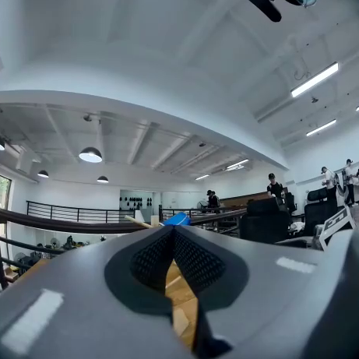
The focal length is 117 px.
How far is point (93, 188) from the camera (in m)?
5.423
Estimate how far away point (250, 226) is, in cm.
97.8
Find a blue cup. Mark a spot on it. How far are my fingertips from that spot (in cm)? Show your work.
Where the fingertips would meet: at (179, 223), depth ≈ 11.0 cm
Blue cup: at (176, 220), depth ≈ 29.5 cm
Ahead = object depth - fingertip depth = 29.5 - 11.0 = 18.5 cm
Right of the fingertips ≈ 0.5 cm
Down from the fingertips ≈ 8.4 cm
Straight-line distance = sqrt(ahead^2 + right^2 + down^2) = sqrt(18.5^2 + 0.5^2 + 8.4^2) = 20.3 cm
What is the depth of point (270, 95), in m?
2.314
